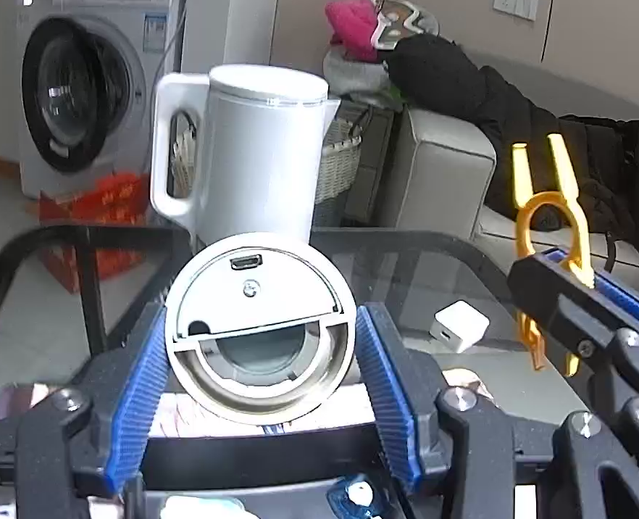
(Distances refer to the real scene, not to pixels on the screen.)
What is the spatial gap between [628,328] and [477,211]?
2.953ft

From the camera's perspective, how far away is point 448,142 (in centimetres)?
90.5

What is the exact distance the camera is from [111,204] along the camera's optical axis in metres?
0.96

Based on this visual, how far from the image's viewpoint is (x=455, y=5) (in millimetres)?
1370

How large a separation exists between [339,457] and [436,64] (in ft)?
3.34

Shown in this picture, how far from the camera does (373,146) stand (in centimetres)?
129.6

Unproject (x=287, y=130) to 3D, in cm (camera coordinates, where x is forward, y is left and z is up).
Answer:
(43.0, 3.0, 12.7)

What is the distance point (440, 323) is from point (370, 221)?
37.56 inches

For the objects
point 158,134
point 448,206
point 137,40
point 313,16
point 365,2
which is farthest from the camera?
point 313,16

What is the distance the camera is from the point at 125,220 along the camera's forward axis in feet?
3.34

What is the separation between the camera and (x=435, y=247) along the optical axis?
2.173ft

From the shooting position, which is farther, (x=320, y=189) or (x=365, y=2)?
(x=365, y=2)

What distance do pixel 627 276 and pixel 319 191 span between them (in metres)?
0.86

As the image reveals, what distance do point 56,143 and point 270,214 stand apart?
1.05 metres

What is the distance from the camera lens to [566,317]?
0.360ft

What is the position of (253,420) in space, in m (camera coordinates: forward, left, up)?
(0.112, 0.016, -0.043)

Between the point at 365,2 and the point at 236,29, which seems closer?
the point at 236,29

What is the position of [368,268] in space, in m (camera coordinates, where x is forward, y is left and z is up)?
(0.574, -0.063, -0.012)

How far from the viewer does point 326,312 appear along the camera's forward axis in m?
0.12

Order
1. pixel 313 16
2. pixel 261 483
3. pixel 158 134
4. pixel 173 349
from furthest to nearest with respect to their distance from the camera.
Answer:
pixel 313 16
pixel 158 134
pixel 261 483
pixel 173 349

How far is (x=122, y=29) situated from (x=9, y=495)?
1.19m

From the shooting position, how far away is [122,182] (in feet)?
3.14

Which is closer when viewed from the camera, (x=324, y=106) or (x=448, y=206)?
(x=324, y=106)
